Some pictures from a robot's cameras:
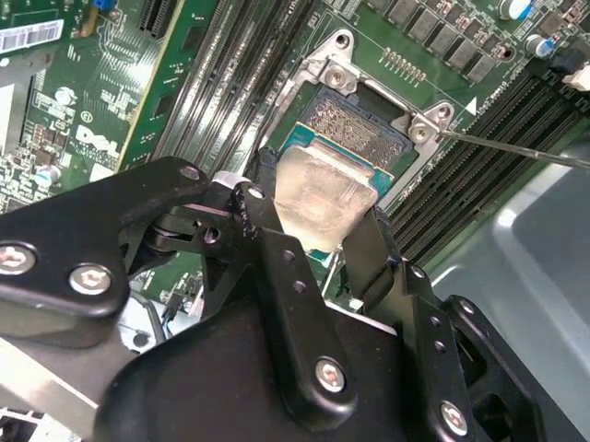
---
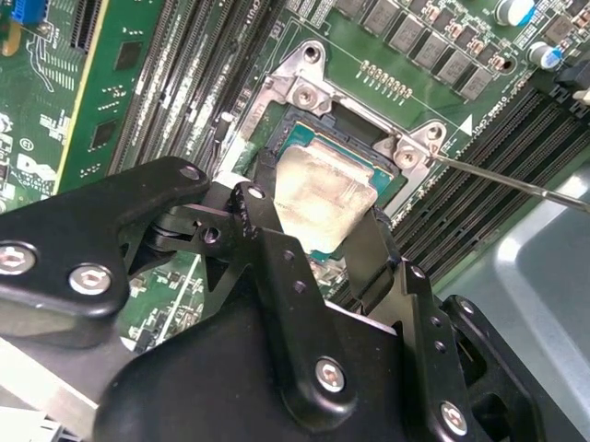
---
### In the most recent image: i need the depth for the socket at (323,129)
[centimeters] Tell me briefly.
Close to 13.8 cm.

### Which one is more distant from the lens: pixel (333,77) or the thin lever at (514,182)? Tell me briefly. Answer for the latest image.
The more distant is pixel (333,77).

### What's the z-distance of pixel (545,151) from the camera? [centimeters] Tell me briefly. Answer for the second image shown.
Maybe 14.3 cm.

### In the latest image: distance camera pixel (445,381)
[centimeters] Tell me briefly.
Estimated at 7.5 cm.

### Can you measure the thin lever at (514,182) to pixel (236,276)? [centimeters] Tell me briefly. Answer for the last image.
Close to 8.4 cm.

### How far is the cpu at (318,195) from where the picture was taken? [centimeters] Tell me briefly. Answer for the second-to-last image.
Close to 14.6 cm.

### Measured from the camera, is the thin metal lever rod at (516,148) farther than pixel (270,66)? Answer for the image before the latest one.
no

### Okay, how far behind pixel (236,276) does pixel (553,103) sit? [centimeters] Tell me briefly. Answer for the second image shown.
That's about 3.7 cm.

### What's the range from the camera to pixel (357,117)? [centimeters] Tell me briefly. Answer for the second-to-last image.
That's 16.3 cm.

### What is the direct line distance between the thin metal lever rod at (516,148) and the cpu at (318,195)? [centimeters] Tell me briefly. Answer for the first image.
Roughly 7.2 cm in a straight line.

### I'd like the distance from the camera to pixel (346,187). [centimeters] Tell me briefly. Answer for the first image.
It's roughly 14.4 cm from the lens.

